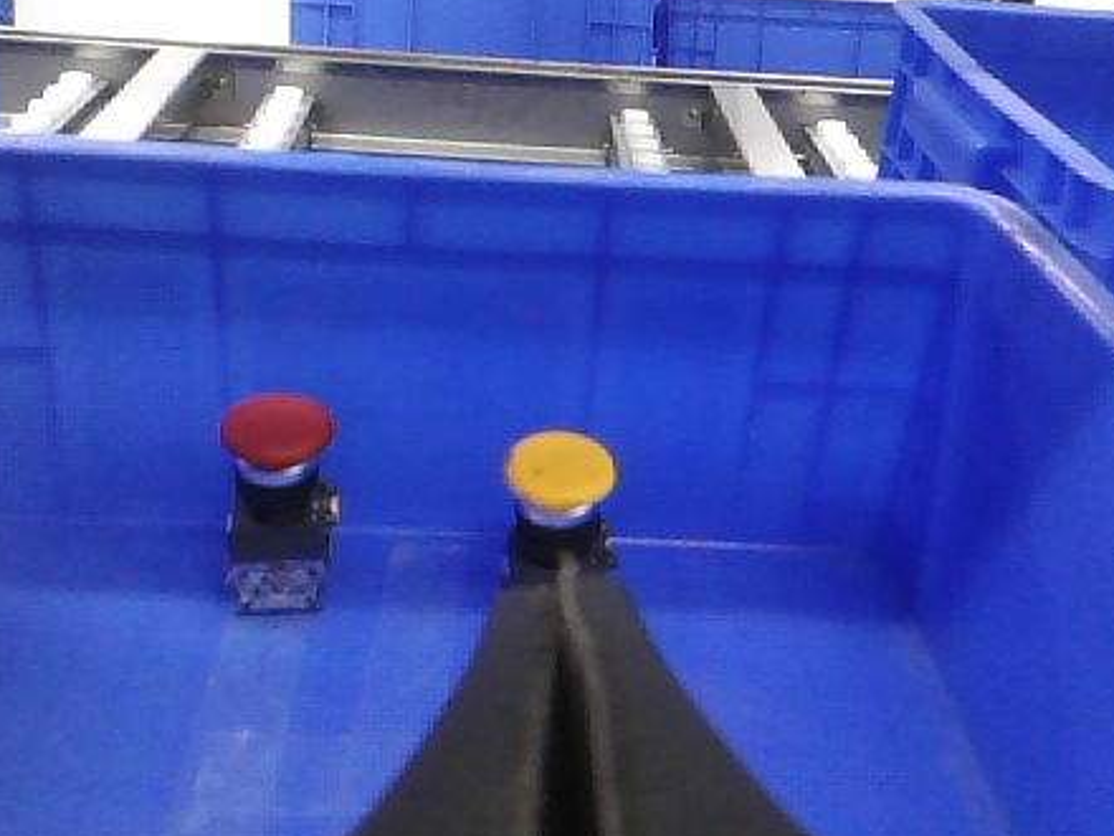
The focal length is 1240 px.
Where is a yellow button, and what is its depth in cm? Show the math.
Pixel: (558, 472)
Edge pixels: (507, 471), (616, 471)
Span in the image = 616 − 507 = 109 px
Actual span ≈ 3.7 cm
Depth = focal length × actual span ÷ span in the image = 1240 × 3.7 ÷ 109 = 42.1 cm
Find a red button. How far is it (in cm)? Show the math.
Pixel: (272, 429)
Edge pixels: (221, 431), (335, 431)
Span in the image = 335 − 221 = 114 px
Actual span ≈ 3.9 cm
Depth = focal length × actual span ÷ span in the image = 1240 × 3.9 ÷ 114 = 42.4 cm
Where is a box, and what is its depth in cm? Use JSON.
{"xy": [986, 586], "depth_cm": 42.5}
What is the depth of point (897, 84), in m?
0.737
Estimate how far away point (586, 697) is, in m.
0.091
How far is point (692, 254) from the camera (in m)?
0.455
